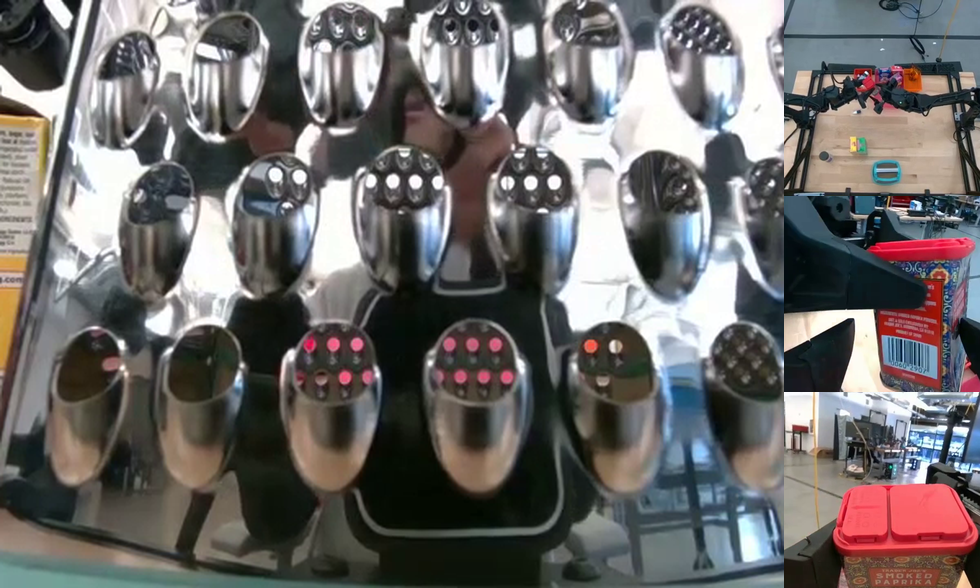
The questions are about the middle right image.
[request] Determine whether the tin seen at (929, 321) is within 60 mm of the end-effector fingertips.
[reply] Yep.
